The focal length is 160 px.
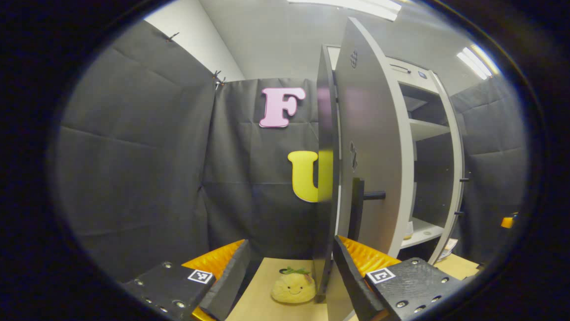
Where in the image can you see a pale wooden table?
(271,320)

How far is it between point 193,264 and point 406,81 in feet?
2.446

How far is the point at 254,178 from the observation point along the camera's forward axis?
0.954m

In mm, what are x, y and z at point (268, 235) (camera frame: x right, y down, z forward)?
(-110, 548, 913)

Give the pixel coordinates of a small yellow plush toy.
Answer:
[294, 286]

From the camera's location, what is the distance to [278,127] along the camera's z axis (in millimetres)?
1001

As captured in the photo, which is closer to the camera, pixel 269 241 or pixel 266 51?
pixel 269 241

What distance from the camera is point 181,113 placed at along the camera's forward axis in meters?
0.731

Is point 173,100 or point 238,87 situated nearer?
point 173,100

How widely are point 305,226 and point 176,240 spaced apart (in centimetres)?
77.3

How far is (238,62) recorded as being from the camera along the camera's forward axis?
2.205m

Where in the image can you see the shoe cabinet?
[432,132]

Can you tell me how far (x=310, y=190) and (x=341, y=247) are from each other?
83.4 cm

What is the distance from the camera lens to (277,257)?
2.936 ft

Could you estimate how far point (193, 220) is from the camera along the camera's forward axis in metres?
0.752

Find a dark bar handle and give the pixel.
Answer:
[358,208]

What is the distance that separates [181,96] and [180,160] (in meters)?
0.417

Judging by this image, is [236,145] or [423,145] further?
[236,145]

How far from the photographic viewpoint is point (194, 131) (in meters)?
0.848

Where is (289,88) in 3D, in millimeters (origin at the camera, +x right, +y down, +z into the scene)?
(31, -584, 1032)

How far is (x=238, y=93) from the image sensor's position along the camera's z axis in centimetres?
105.6
